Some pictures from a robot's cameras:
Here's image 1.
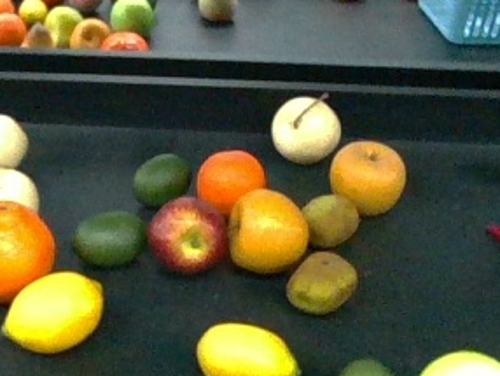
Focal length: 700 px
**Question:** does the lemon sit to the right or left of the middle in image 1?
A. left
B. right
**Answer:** A

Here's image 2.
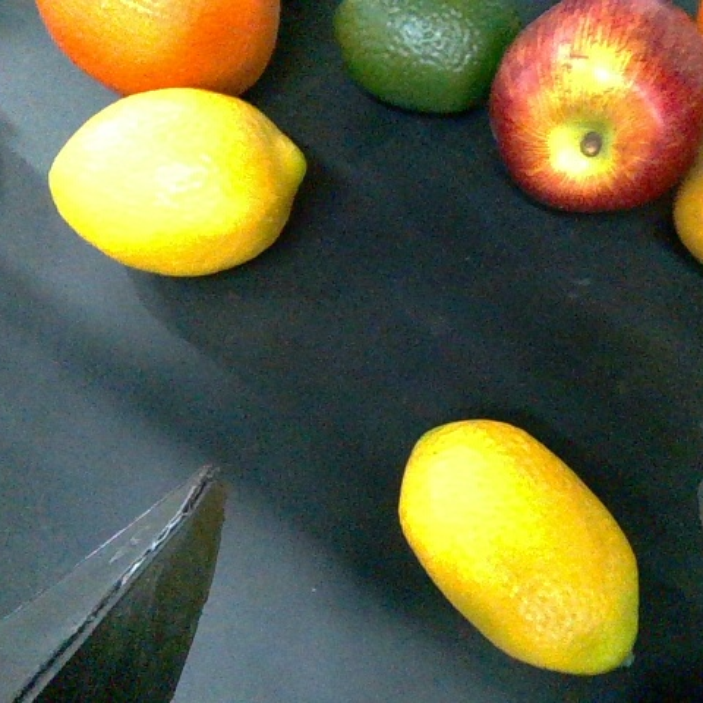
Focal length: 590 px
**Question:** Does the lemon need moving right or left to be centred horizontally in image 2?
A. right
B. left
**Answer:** B

